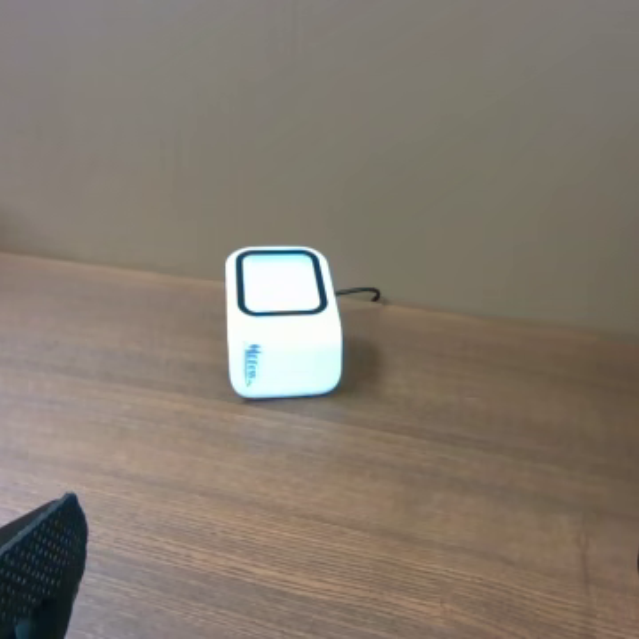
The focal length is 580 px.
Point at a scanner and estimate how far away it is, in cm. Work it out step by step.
Position in the image: (284, 320)
Opposite edges: (226, 323), (341, 323)
Span in the image = 341 - 226 = 115 px
Physical span ~ 8.9 cm
Depth = focal length * physical span / span in the image = 580 * 8.9 / 115 = 44.9 cm
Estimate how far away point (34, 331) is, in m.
0.539
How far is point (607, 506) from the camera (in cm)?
37.0
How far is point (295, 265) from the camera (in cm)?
49.8
